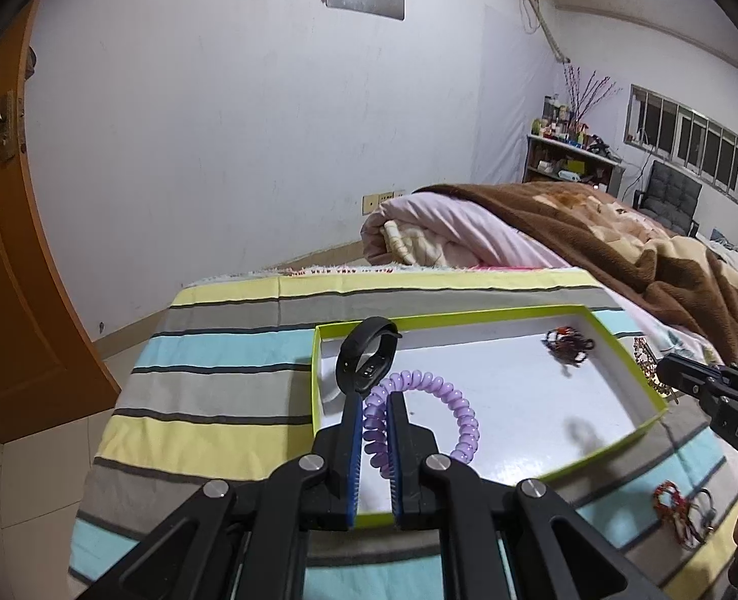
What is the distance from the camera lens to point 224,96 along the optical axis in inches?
32.10

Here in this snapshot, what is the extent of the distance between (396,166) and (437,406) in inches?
54.49

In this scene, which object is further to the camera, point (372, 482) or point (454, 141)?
point (454, 141)

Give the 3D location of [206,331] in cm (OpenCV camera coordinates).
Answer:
(-16.4, 2.9, 28.2)

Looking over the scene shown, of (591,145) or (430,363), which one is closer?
(430,363)

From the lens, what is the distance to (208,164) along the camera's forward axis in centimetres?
91.3

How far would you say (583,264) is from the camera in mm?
525

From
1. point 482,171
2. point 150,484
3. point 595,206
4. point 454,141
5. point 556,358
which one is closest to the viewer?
point 150,484

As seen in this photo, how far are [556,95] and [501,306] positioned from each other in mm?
2680

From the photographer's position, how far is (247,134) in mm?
941

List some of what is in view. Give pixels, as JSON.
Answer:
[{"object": "purple spiral plastic coil bracelet", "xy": [428, 413]}]

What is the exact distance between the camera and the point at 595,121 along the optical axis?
1.683m

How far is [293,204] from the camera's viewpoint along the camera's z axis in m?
1.191

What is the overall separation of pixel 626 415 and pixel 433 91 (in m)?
1.590

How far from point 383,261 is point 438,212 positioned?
0.172m

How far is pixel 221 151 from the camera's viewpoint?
91.7cm

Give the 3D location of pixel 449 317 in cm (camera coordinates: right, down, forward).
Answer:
(6.9, 1.4, 26.1)

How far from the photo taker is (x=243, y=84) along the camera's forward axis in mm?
827
